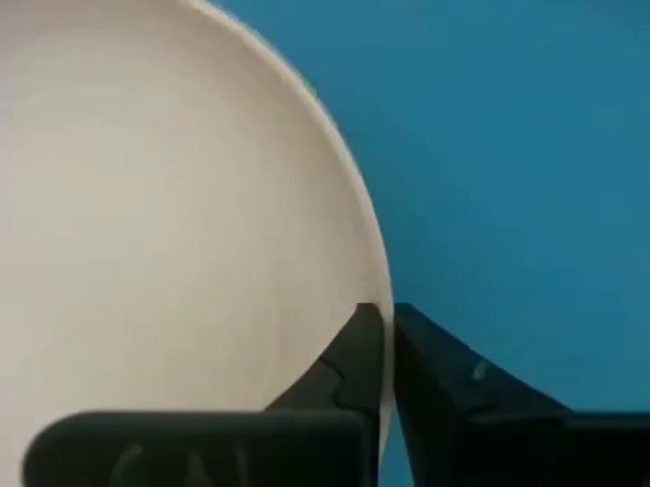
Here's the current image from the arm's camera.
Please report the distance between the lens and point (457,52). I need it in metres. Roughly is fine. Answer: 0.15 metres
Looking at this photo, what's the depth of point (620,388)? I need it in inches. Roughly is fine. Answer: 6 inches
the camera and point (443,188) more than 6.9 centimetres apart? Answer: Yep
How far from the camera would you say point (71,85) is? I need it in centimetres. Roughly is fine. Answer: 13 centimetres
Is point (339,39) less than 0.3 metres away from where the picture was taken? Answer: Yep
